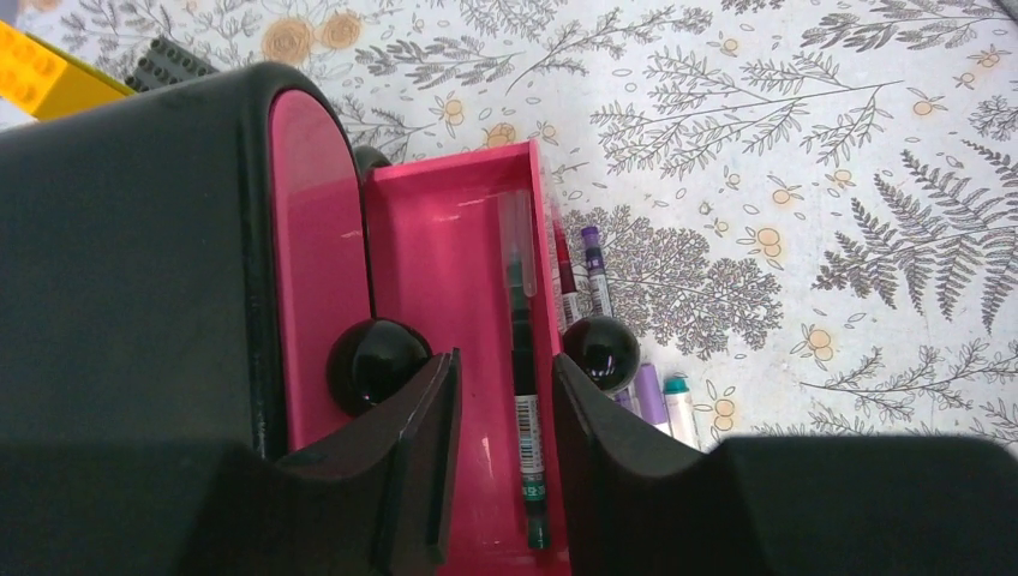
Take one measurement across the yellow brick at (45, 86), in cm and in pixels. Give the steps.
True span ≈ 3.1 cm
Edges: (29, 113), (63, 57)
Apparent span = √((63 - 29)² + (113 - 57)²) = 66 px
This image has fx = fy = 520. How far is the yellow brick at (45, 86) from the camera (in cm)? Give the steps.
Depth = focal length × true span / apparent span = 520 × 3.1 / 66 = 24.4 cm
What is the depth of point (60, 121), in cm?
14.7
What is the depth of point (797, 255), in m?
0.277
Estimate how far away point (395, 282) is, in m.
0.230
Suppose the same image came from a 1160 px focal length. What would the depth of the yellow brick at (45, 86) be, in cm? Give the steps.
Depth = focal length × true span / apparent span = 1160 × 3.1 / 66 = 54.5 cm
